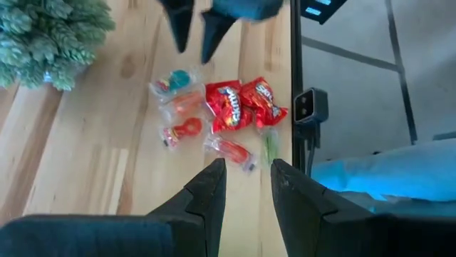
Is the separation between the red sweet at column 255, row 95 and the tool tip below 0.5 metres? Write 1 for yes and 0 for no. 1
